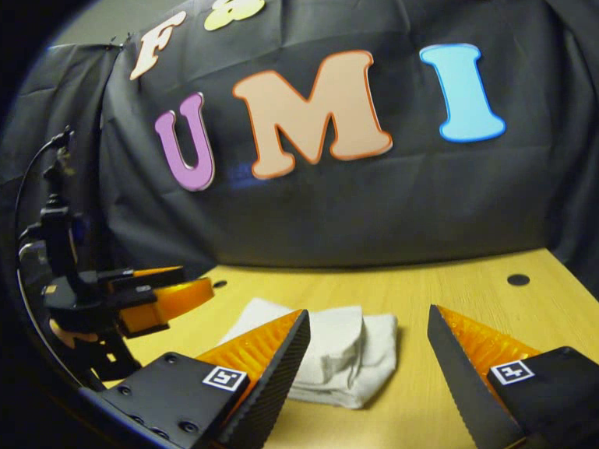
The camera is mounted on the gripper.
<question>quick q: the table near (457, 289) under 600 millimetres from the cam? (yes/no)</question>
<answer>Yes</answer>
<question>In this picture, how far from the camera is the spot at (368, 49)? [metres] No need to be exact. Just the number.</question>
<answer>0.46</answer>
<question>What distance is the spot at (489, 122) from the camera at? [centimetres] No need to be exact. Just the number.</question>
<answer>41</answer>
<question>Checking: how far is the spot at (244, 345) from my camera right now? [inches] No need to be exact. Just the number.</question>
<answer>4</answer>
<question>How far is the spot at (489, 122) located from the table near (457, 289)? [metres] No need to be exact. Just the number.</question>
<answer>0.46</answer>
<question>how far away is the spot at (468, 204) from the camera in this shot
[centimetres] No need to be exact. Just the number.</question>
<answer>49</answer>
